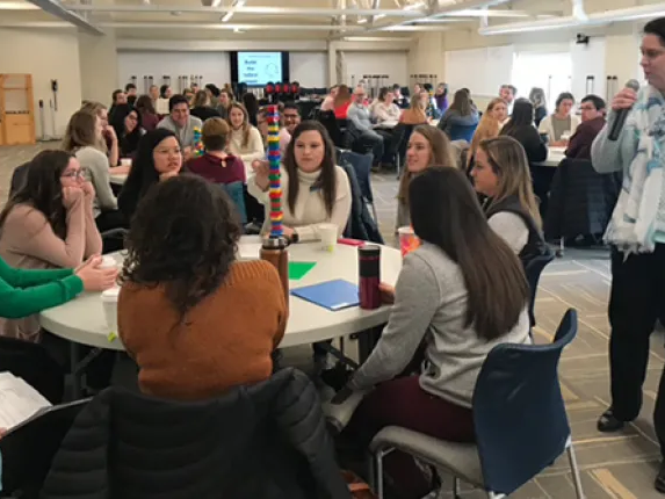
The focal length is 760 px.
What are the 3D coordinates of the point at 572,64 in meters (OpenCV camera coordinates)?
(3.98, -3.07, 12.55)

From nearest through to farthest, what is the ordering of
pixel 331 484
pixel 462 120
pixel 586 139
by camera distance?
1. pixel 331 484
2. pixel 586 139
3. pixel 462 120

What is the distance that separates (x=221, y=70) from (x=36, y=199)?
17.5m

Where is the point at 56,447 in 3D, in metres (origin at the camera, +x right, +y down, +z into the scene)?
(-0.61, 0.44, 1.69)

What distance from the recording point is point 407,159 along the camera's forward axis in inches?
145

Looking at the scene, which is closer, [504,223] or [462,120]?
[504,223]

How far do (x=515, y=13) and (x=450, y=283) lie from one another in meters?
12.8

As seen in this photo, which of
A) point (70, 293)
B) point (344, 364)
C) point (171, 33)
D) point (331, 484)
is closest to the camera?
point (331, 484)

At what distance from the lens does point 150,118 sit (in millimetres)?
8092

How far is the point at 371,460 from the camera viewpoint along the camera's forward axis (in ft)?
6.77

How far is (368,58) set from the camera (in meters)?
20.1

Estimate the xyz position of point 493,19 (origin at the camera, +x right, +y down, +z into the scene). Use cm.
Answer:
(329, -469, 1545)

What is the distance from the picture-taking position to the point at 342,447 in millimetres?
2469

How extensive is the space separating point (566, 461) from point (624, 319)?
55 cm

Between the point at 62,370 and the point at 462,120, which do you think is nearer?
the point at 62,370

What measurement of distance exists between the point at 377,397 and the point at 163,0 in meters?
17.6

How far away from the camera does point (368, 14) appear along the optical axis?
39.3ft

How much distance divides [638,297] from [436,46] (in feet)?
55.0

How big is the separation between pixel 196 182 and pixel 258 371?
450 millimetres

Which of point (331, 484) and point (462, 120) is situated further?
point (462, 120)

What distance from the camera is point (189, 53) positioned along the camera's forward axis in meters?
19.3

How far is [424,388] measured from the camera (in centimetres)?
202

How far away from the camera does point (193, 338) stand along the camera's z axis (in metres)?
1.63
